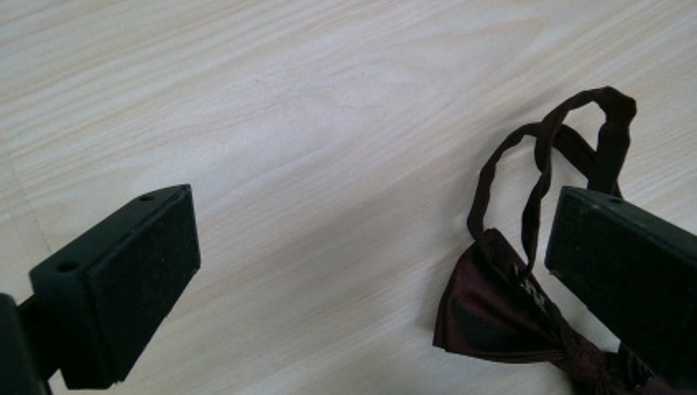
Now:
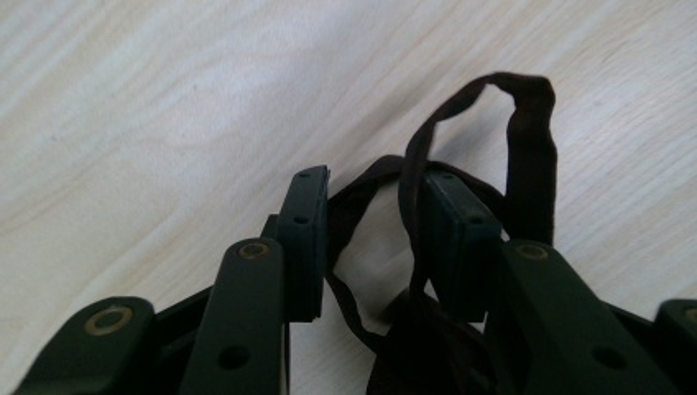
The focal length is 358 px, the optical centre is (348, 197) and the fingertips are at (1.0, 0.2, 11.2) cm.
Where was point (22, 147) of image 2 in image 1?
[232, 81]
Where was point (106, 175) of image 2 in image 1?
[285, 111]
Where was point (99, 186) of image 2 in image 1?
[278, 117]
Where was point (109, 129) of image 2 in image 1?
[297, 83]
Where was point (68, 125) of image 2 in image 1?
[270, 75]
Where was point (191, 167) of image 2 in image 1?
[346, 119]
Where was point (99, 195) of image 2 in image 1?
[275, 123]
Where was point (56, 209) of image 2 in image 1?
[241, 125]
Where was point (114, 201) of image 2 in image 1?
[285, 129]
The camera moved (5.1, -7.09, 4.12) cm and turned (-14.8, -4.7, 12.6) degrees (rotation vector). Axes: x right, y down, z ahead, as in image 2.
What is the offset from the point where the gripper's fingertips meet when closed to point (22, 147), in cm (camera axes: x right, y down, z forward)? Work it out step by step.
Match in image 1: (232, 81)
Lens distortion: small
With the camera's turn undone = (232, 81) rotated by (14.8, 4.7, -12.6) degrees = (217, 2)
Parallax in x = 217 - 22 = 195 px
Pixels from centre = 217 - 348 = -131 px
Depth = (focal length × move right - pixels from centre × move ahead) / parallax = (358 × 5.1 - (-131) × 4.12) / 195 = (1825.8 - (-539.72)) / 195 = 2365.52 / 195 = 12.1 cm
Right of the camera = (x - centre x) × depth / focal length = (22 - 348) × 12.1 / 358 = -11.0 cm
Down from the camera = (y - centre y) × depth / focal length = (147 - 197) × 12.1 / 358 = -1.7 cm
Offset = (right, down, depth) - fingertips = (-11.0, -1.7, 12.1) - (1.0, 0.2, 11.2) = (-12.0, -1.9, 0.9) cm
Between the fingers? no
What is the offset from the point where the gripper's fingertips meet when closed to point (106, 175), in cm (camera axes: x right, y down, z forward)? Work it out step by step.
Match in image 1: (285, 111)
Lens distortion: small
With the camera's turn undone = (285, 111) rotated by (14.8, 4.7, -12.6) degrees = (281, 22)
Parallax in x = 281 - 106 = 175 px
Pixels from centre = 281 - 348 = -67 px
Depth = (focal length × move right - pixels from centre × move ahead) / parallax = (358 × 5.1 - (-67) × 4.12) / 175 = (1825.8 - (-276.04)) / 175 = 2101.84 / 175 = 12.0 cm
Right of the camera = (x - centre x) × depth / focal length = (106 - 348) × 12.0 / 358 = -8.1 cm
Down from the camera = (y - centre y) × depth / focal length = (175 - 197) × 12.0 / 358 = -0.7 cm
Offset = (right, down, depth) - fingertips = (-8.1, -0.7, 12.0) - (1.0, 0.2, 11.2) = (-9.1, -0.9, 0.8) cm
Between the fingers? no
